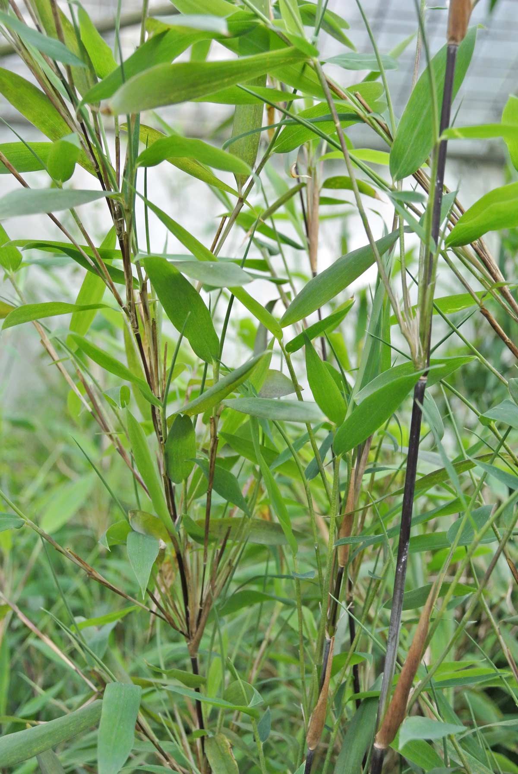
1. Not the length, the width: how wide is the bamboo leaf @ <194, 80>?
The bamboo leaf @ <194, 80> measures 1.7 centimetres across.
2. Give me the longest visible dimension of the dried papery sheath @ <405, 679>.
Based on the photo, the length of the dried papery sheath @ <405, 679> is estimated at 9.7 centimetres.
3. What's the real length of the bamboo leaf @ <194, 80>, longest dimension?
The estimated length of the bamboo leaf @ <194, 80> is 10.0 centimetres.
4. The bamboo leaf @ <194, 80> is how far from the camera?
The bamboo leaf @ <194, 80> sits 40.0 centimetres from the camera.
